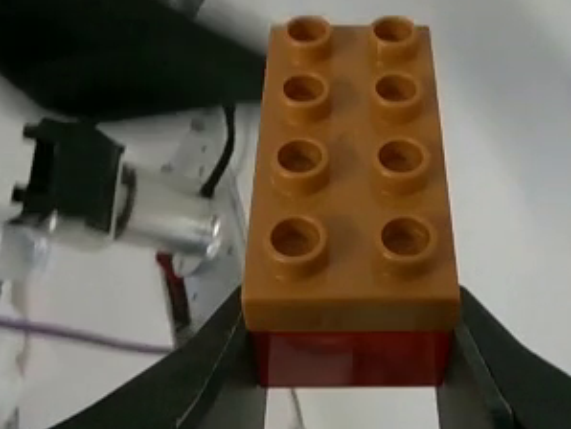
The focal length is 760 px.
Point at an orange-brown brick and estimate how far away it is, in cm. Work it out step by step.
Pixel: (349, 251)
Edges: (255, 181), (445, 181)
Span in pixels = 445 - 255 = 190 px
True span ≈ 3.1 cm
Depth = focal length · true span / span in pixels = 760 · 3.1 / 190 = 12.4 cm
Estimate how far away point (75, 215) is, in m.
0.541
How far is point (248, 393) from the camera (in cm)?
11.1
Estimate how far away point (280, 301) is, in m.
0.110
